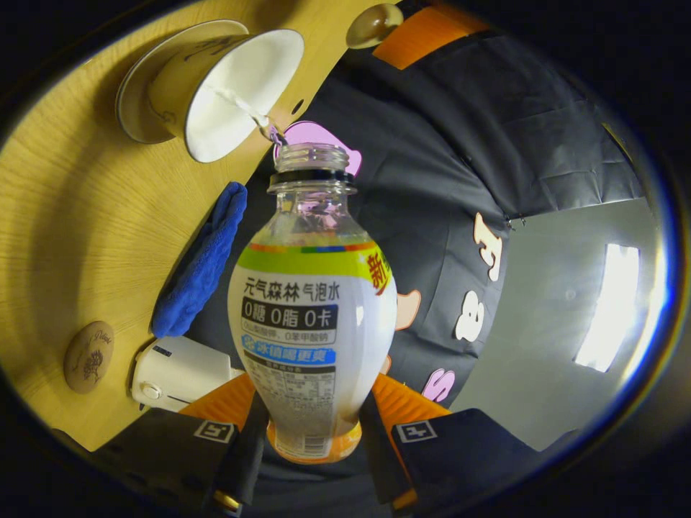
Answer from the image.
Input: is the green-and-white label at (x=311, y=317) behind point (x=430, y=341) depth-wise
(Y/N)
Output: N
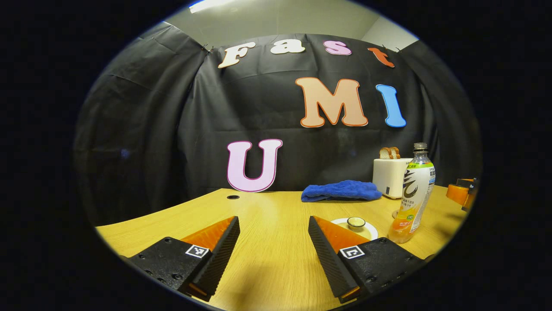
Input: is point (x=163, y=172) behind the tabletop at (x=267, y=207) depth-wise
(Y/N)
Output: Y
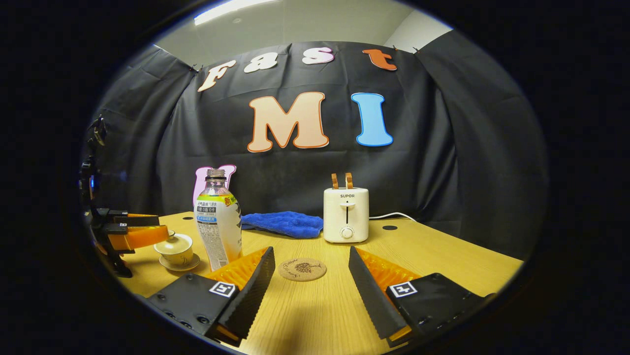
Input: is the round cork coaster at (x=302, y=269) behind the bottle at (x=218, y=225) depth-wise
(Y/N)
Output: Y
